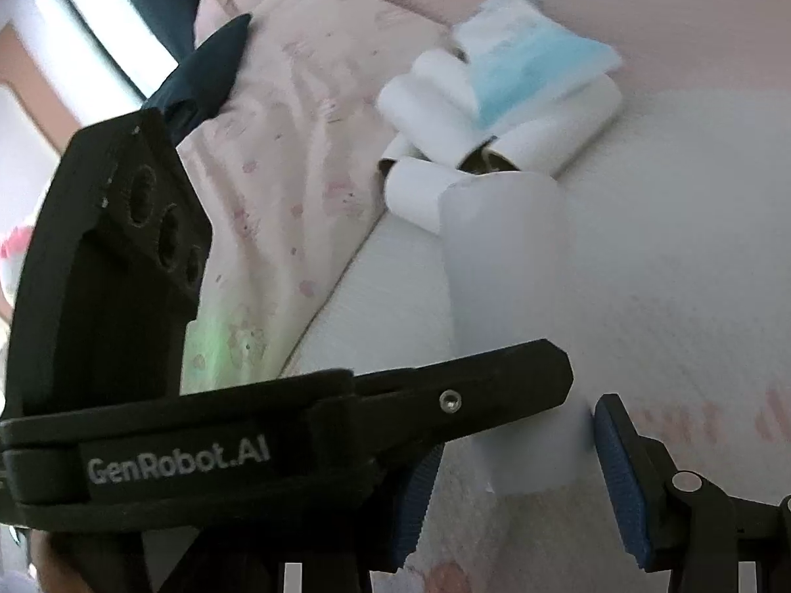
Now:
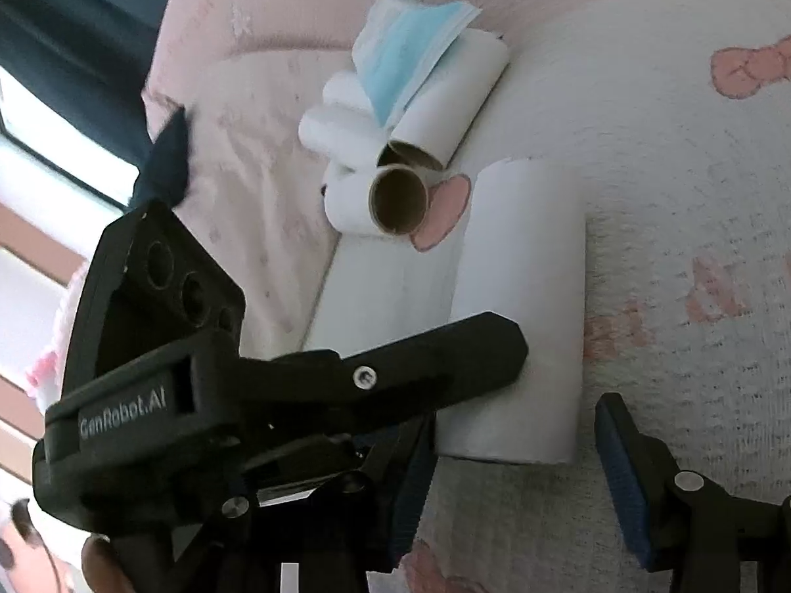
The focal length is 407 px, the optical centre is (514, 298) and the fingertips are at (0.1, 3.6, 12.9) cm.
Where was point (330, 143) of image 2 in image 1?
[411, 121]
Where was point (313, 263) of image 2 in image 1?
[350, 233]
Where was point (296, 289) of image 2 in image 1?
[327, 255]
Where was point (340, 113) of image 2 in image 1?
[431, 94]
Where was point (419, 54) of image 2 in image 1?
[546, 78]
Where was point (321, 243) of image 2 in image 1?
[363, 216]
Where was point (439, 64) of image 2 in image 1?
[564, 97]
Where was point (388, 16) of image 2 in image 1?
[520, 22]
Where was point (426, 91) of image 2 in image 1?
[540, 117]
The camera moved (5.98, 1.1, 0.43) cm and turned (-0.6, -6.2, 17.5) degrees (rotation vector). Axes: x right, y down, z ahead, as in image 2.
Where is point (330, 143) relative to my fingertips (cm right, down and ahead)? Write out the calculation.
In image 1: (411, 121)
Lens distortion: too large to triangulate
Depth by eye ≈ 27.0 cm
Right of the camera ≈ -14.0 cm
Down from the camera ≈ -11.7 cm
Offset = (right, down, depth) − fingertips = (-14.0, -11.7, 27.0) − (0.1, 3.6, 12.9) = (-14.1, -15.3, 14.1) cm
Between the fingers? no
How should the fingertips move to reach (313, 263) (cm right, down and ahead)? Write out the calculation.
In image 1: (350, 233)
Lens distortion: too large to triangulate
Depth by eye ≈ 31.1 cm
Right of the camera ≈ -17.0 cm
Down from the camera ≈ -2.9 cm
Offset = (right, down, depth) − fingertips = (-17.0, -2.9, 31.1) − (0.1, 3.6, 12.9) = (-17.1, -6.5, 18.2) cm
Between the fingers? no
